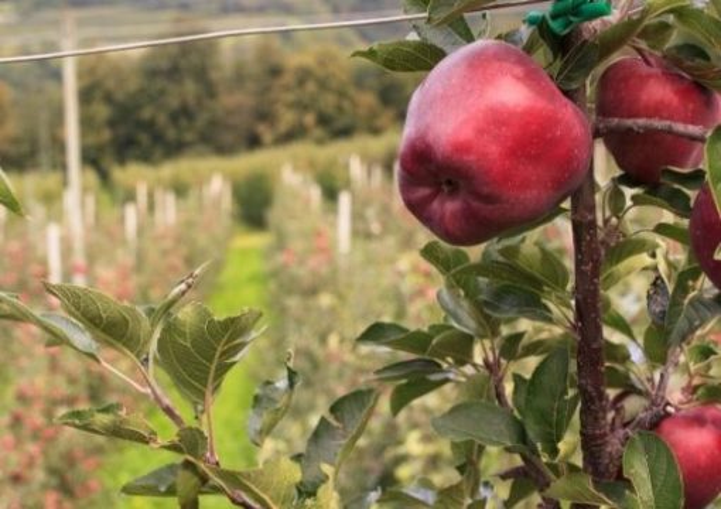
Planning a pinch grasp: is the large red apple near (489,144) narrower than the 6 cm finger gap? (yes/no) No.
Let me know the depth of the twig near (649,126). Approx. 80.7 cm.
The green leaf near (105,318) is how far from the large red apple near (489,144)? Approx. 18.6 cm.
